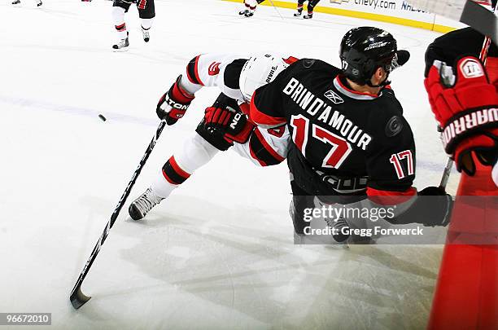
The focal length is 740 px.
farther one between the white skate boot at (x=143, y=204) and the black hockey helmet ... white skate boot
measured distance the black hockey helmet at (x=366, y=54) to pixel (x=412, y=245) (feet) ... 4.5
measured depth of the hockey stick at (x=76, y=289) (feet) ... 12.0
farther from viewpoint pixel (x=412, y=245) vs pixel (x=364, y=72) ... pixel (x=412, y=245)
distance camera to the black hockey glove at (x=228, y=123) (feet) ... 13.5
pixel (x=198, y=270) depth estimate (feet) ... 13.1
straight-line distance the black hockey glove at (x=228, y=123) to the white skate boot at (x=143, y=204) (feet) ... 2.4
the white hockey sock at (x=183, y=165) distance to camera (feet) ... 13.9
